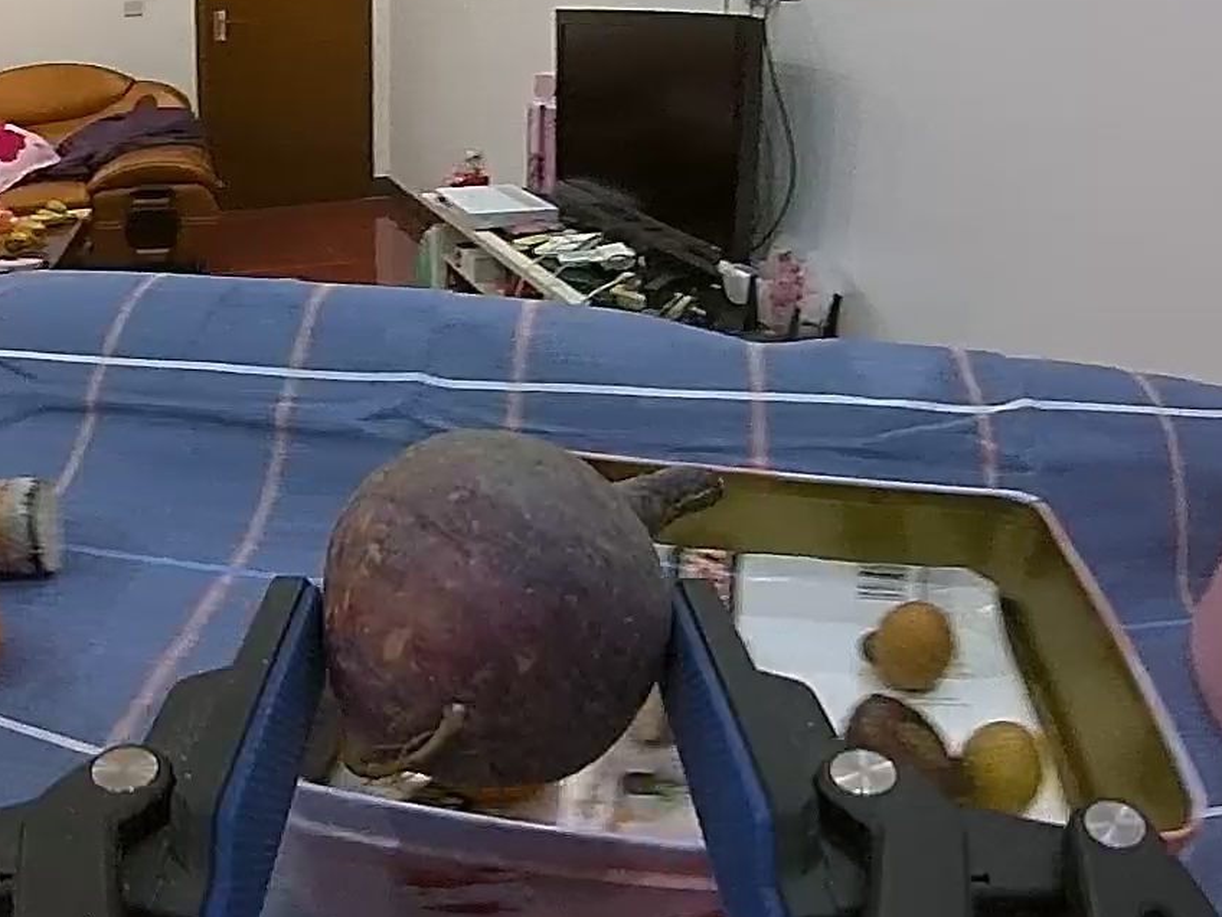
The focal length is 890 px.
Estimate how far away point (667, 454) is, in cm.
31.2
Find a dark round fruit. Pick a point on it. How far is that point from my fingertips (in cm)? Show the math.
Where the fingertips would meet: pixel (491, 616), depth ≈ 12.9 cm
Dark round fruit: pixel (494, 591), depth ≈ 9.7 cm
Ahead = object depth - fingertip depth = 9.7 - 12.9 = -3.2 cm
Right of the fingertips ≈ 0.0 cm
Down from the fingertips ≈ -1.2 cm
Distance = sqrt(ahead^2 + right^2 + down^2) = sqrt((-3.2)^2 + 0.0^2 + (-1.2)^2) = 3.4 cm
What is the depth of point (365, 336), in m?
0.354
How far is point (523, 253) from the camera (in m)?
1.947
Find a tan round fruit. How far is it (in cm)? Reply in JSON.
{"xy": [911, 643], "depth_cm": 22.9}
